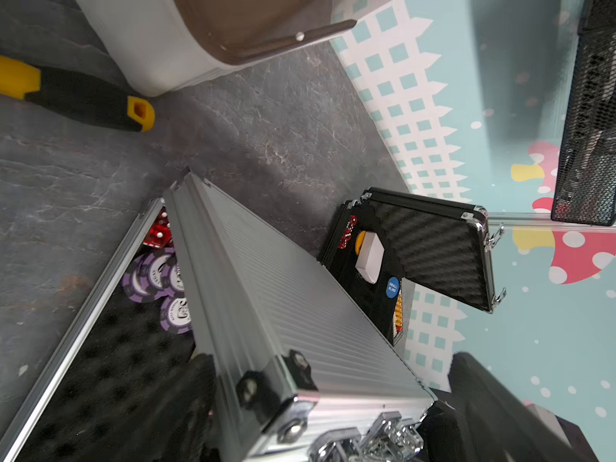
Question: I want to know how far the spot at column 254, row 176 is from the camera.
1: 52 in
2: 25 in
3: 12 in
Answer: 3

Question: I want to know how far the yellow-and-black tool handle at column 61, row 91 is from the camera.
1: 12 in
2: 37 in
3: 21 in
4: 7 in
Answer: 4

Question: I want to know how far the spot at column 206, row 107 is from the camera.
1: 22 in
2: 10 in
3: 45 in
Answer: 2

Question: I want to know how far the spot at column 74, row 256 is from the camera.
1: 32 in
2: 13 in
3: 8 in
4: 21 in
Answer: 3

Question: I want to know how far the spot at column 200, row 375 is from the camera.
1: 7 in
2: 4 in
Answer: 2

